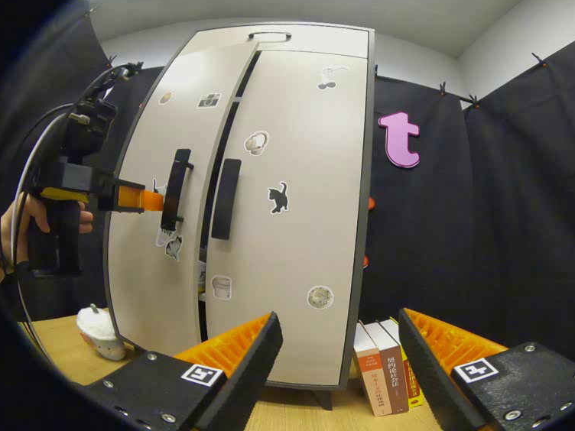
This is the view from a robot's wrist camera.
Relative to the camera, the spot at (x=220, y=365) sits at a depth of 0.093 m.
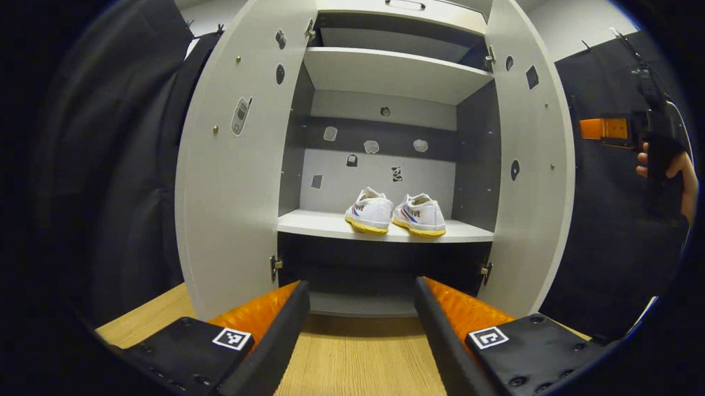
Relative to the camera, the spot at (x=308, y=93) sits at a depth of 0.567 m.
